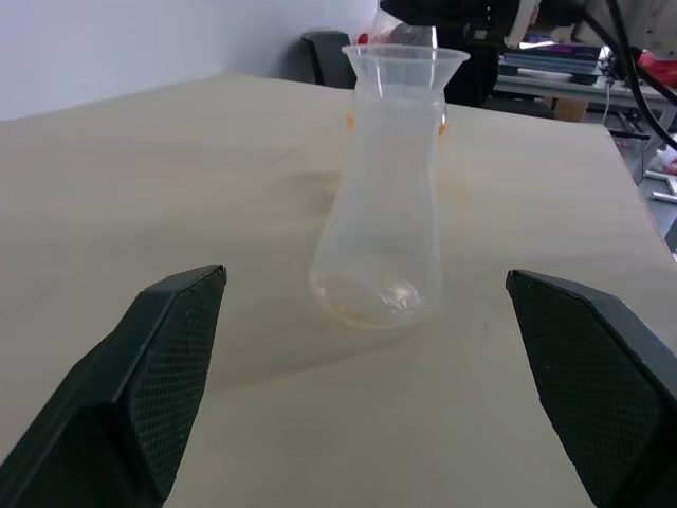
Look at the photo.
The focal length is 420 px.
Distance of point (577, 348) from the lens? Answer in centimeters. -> about 7.4 cm
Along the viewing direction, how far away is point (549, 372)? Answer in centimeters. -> about 8.3 cm
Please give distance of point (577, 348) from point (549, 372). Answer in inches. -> about 0.5 in
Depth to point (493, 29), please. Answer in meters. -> about 0.274 m
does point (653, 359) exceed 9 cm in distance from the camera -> no
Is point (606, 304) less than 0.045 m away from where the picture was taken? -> no
